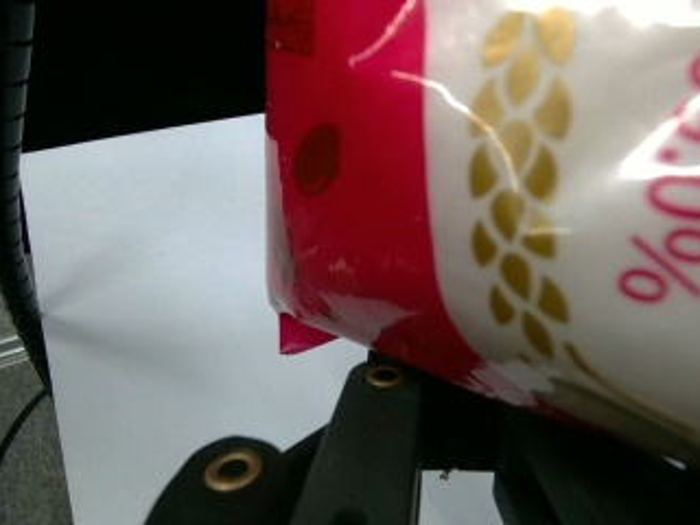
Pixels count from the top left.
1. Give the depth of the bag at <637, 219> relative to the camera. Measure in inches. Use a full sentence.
The range from the camera to the bag at <637, 219> is 1.7 in.
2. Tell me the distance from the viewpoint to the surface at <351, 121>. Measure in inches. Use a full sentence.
The depth of the surface at <351, 121> is 2.4 in.
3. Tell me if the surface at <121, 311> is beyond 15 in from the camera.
No.
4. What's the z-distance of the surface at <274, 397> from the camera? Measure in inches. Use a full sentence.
The image puts the surface at <274, 397> at a depth of 7.9 in.
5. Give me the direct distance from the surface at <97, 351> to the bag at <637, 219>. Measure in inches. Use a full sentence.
The surface at <97, 351> and the bag at <637, 219> are 9.0 in apart.
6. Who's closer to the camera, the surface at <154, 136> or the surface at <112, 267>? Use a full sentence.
Depth-wise, of the surface at <154, 136> and the surface at <112, 267>, the nearer is the surface at <112, 267>.
